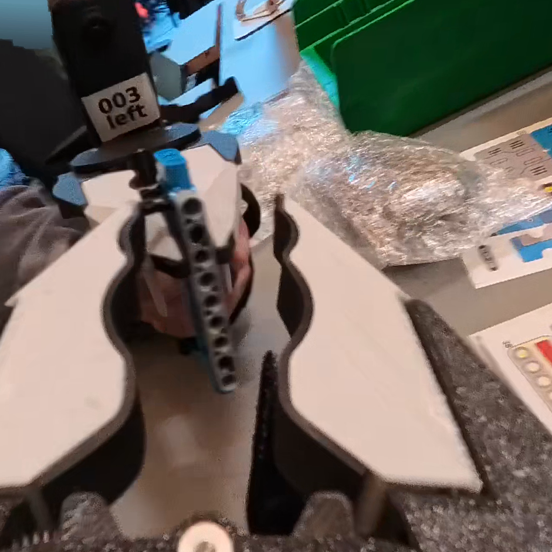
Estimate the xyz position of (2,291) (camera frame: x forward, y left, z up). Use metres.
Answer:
(0.373, 0.234, -0.012)

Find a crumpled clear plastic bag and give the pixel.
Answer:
(368, 193)

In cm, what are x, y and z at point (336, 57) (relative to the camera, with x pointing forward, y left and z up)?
(34.4, -4.1, 16.0)

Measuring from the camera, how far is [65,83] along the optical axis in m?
1.31

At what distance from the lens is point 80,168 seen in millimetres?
225

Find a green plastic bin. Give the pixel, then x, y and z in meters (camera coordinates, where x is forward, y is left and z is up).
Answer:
(471, 29), at (0.352, -0.136, 0.178)

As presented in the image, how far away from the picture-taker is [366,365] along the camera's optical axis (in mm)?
83

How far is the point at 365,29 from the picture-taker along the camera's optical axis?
33.5cm

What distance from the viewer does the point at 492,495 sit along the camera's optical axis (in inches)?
2.64

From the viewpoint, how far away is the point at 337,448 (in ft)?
0.23

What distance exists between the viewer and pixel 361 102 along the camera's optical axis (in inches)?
14.73

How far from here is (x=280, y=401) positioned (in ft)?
0.24
